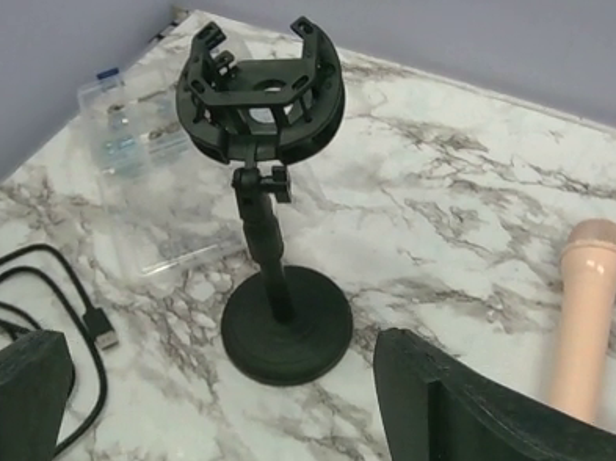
Prompt: If the robot turned its wrist camera as little as possible so that the peach microphone ended up dead centre, would it turn left or right?
1. left
2. right
Response: 2

Prompt: Someone who gets it right says the peach microphone is on which side of the gripper in the camera view, right or left?
1. left
2. right
Response: 2

